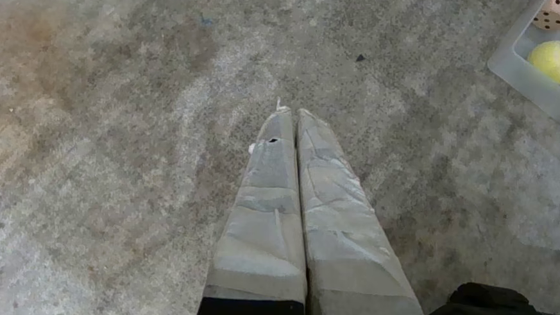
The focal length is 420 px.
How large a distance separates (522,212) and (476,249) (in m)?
0.09

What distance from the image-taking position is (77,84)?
584 millimetres

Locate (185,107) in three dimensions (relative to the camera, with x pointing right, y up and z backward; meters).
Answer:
(-0.140, 0.073, -0.600)

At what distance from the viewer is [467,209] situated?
63.7cm

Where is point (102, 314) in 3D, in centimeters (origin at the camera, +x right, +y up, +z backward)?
(-24.6, -21.7, -56.5)

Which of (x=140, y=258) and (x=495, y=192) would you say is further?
(x=495, y=192)

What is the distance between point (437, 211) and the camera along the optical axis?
24.87 inches

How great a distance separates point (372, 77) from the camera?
63.5 centimetres

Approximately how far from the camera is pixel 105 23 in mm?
595

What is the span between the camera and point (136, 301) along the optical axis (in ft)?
1.88

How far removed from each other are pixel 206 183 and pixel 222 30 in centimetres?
22.9

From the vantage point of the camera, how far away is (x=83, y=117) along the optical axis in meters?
0.58

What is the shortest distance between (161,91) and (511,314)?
502 millimetres

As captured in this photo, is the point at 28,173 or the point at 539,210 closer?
the point at 28,173

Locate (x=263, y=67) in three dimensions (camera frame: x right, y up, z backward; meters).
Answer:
(-0.026, 0.134, -0.618)

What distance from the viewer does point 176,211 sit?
587 mm

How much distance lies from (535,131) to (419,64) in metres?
0.21

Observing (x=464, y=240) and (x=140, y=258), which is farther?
(x=464, y=240)

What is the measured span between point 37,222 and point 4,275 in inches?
3.26

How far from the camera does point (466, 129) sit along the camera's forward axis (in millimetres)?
646

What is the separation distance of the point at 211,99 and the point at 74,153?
21.1 centimetres
